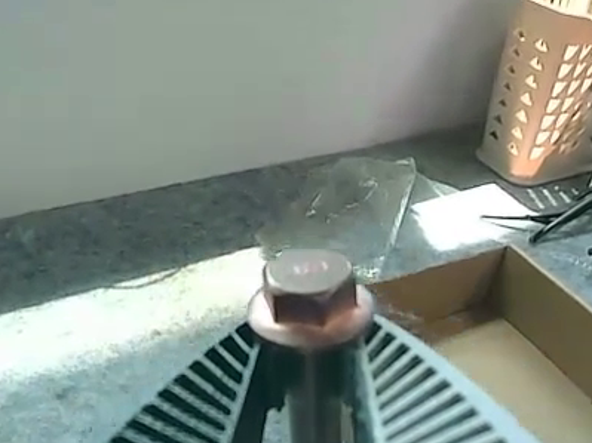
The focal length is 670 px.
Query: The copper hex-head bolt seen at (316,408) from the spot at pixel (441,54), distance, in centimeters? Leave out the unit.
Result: 56
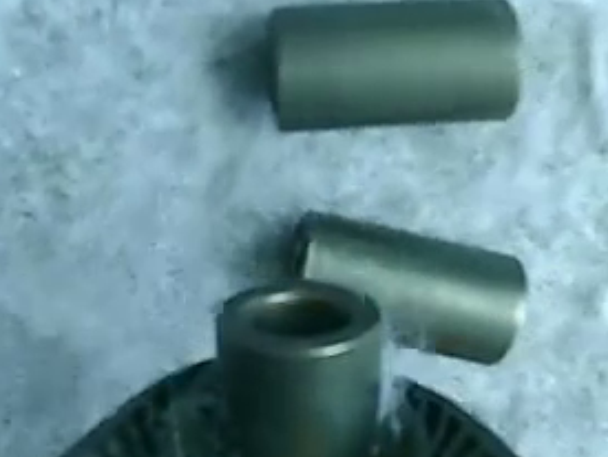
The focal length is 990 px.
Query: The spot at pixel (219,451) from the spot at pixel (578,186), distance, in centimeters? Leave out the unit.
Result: 8
